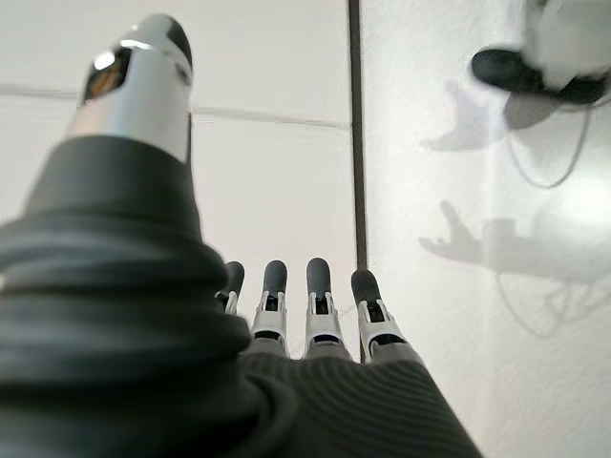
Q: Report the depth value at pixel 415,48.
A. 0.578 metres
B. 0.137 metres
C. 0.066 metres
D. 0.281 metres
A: A.
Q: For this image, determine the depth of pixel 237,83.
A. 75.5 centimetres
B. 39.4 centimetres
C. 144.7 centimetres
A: B.
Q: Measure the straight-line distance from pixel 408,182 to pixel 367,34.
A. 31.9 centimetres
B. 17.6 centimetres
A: A.
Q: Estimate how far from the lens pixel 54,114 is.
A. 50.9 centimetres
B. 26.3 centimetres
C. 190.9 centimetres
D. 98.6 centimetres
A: B.
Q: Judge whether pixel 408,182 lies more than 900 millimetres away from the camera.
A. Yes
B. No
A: B.
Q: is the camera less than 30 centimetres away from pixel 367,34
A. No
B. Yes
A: A.
